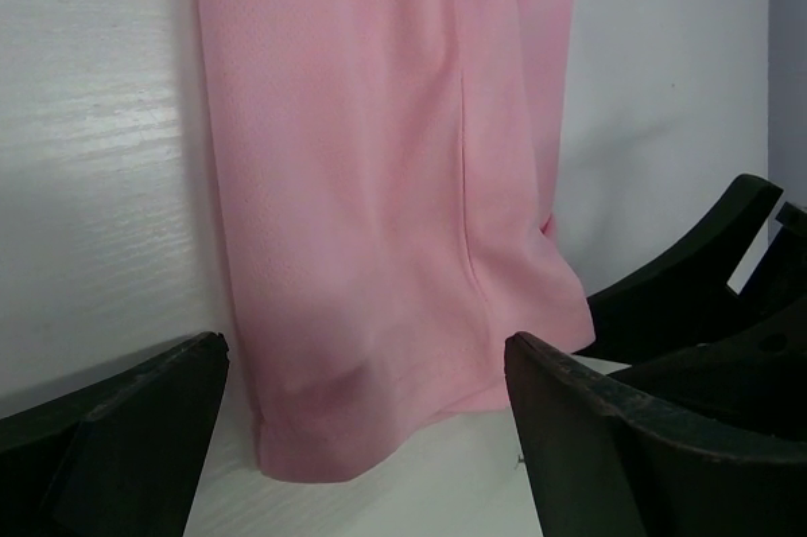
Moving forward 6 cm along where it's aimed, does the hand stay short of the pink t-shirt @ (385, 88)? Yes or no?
Yes
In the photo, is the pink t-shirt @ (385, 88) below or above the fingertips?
Above
